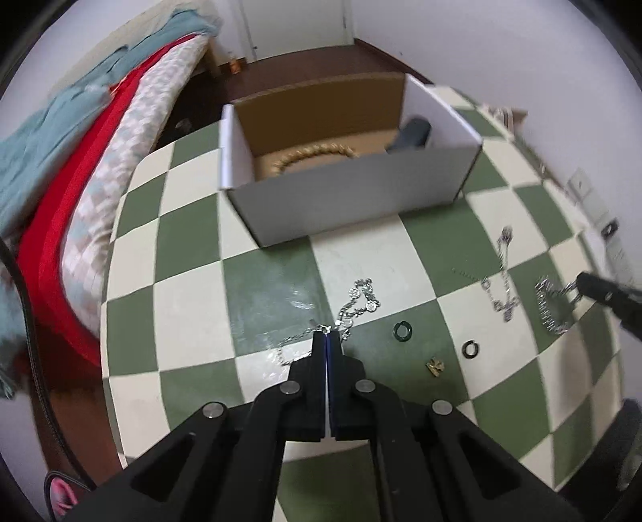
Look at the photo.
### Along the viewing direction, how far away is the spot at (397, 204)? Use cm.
From the lens, the spot at (397, 204) is about 18.5 centimetres away.

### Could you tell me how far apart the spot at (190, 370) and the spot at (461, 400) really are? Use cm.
Measured point to point, the spot at (190, 370) and the spot at (461, 400) are 20.2 centimetres apart.

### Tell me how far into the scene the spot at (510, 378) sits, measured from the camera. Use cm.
The distance between the lens and the spot at (510, 378) is 13.6 centimetres.

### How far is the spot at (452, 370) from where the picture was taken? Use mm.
The spot at (452, 370) has a depth from the camera of 146 millimetres.

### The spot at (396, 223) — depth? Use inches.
The spot at (396, 223) sits 7.7 inches from the camera.

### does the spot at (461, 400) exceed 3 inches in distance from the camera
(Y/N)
Y.

